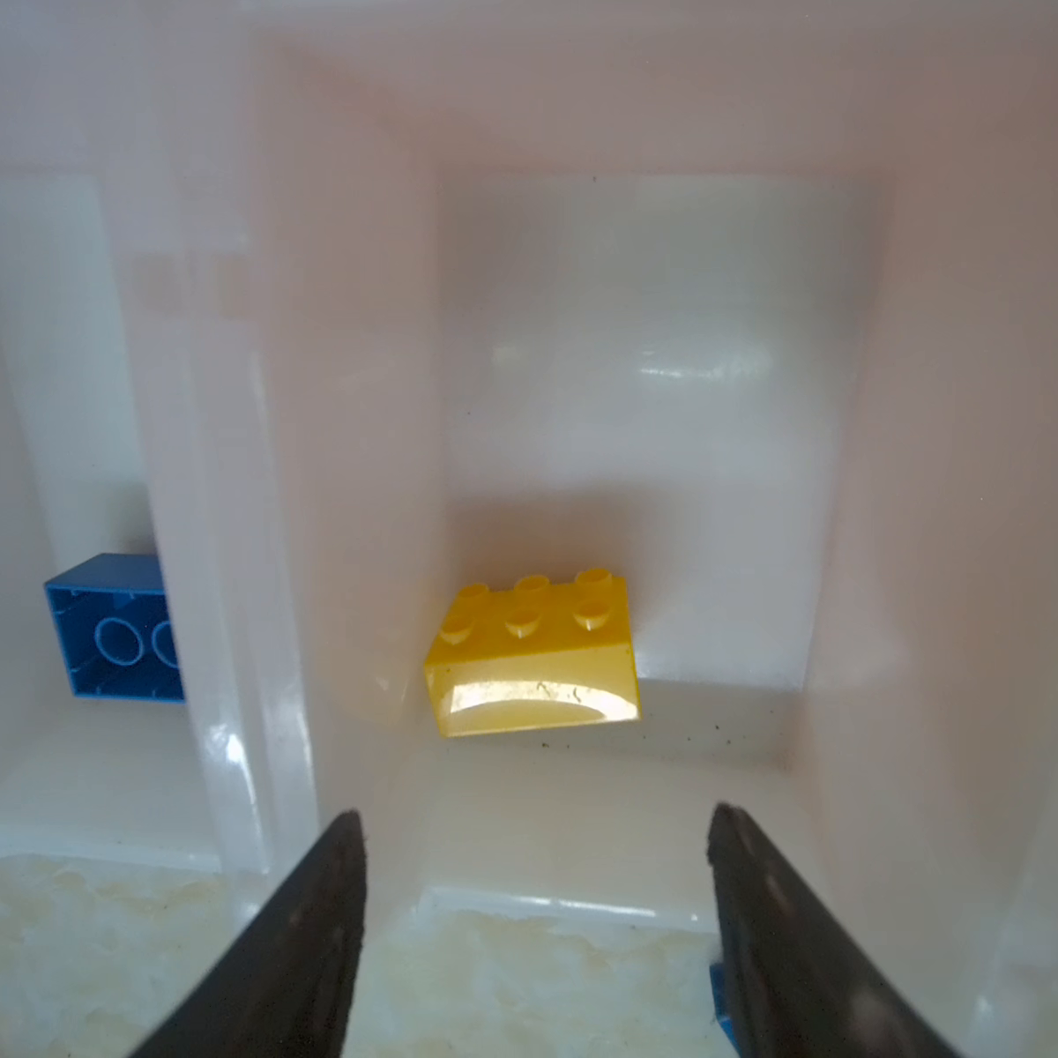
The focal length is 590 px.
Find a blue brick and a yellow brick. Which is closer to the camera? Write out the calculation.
Blue brick: pixel (113, 631), depth ≈ 15.6 cm
Yellow brick: pixel (530, 655), depth ≈ 13.0 cm
Comparison: 13.0 < 15.6
Answer: yellow brick
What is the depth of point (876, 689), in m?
0.123
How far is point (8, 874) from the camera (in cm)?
22.3
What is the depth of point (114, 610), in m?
0.153
